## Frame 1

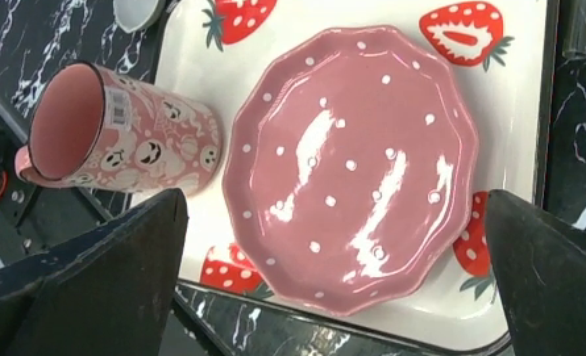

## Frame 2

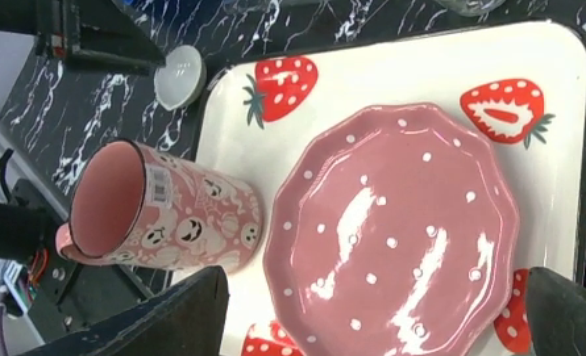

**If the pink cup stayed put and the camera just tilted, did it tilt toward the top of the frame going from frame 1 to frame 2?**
Yes

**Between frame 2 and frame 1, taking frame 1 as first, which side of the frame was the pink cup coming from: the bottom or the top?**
The top

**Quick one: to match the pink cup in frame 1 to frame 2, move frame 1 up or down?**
Down

